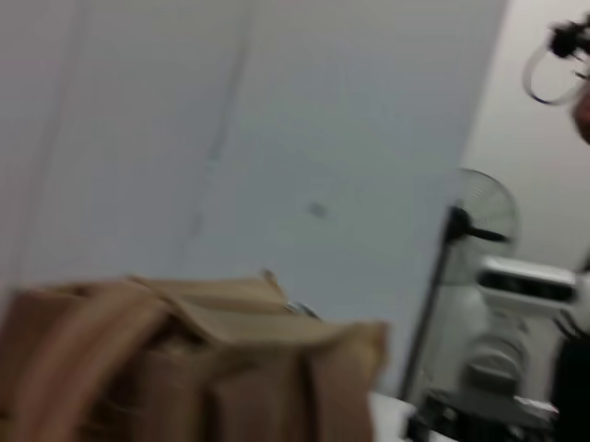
1. Say the depth of pixel column 545, row 170.
About 2.40 metres.
2. Can you tell how far pixel column 507, row 126 is from the camera?
About 2.42 metres.
3. If you measured straight from pixel column 528, row 221 to pixel column 52, row 180 with a ruler, what would you get?
About 2.22 metres.
